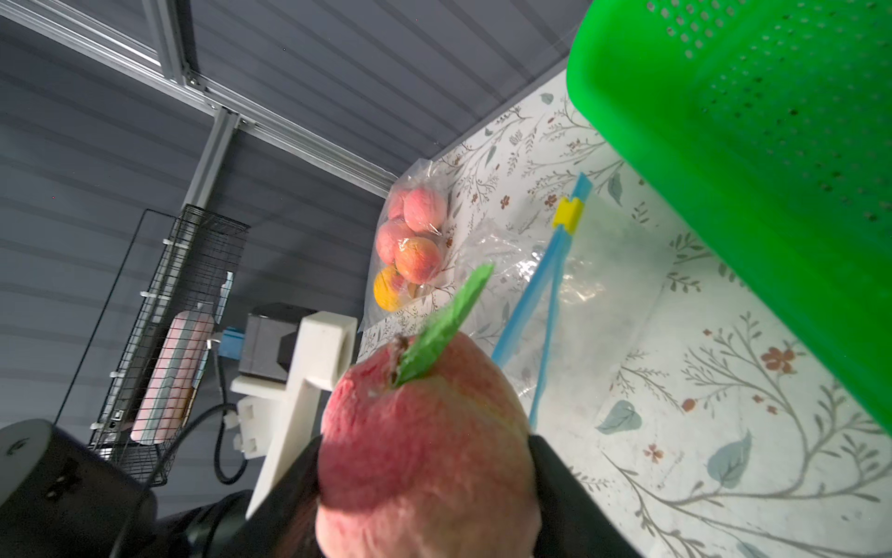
Query: How much is the width of the round pink peach at <425, 204>? A rough figure will do.
Result: 7 cm
Query: depth of the green perforated plastic basket at <738, 96>
A rough figure will do.
Result: 21 cm
Query: How much distance separates the camera from the round pink peach at <425, 204>? A rough figure will do.
Result: 48 cm
Query: Next, the distance between the green perforated plastic basket at <738, 96> and the round pink peach at <425, 204>. A rough figure will do.
Result: 34 cm
